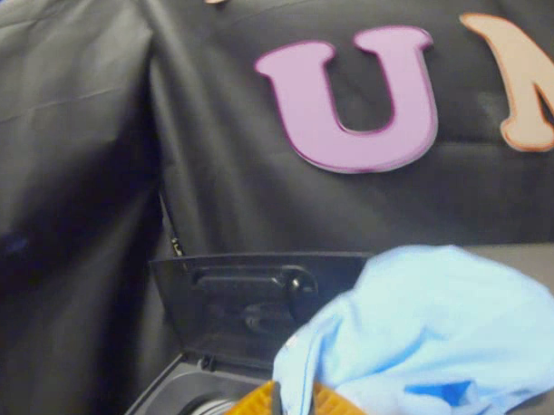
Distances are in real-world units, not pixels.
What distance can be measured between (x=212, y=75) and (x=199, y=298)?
0.49 metres

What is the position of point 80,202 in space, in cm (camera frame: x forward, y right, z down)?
(45.6, -35.4, -3.1)

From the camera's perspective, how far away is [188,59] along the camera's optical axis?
55.4 cm

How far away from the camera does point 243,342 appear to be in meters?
0.40

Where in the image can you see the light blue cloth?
(434, 344)

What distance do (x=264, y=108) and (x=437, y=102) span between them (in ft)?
1.01

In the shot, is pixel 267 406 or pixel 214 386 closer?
pixel 267 406

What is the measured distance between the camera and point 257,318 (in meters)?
0.38

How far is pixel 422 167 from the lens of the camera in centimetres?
46.1

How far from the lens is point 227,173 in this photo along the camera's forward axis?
0.60 m

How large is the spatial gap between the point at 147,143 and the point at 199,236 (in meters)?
0.27

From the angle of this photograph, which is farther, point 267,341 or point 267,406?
point 267,341

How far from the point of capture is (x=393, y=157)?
0.48m

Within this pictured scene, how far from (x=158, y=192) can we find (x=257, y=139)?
0.26m

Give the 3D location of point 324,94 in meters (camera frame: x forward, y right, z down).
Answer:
(0.495, 0.078, -0.236)

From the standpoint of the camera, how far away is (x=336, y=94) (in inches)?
19.22

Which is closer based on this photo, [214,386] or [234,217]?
[214,386]

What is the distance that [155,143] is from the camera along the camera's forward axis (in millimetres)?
617
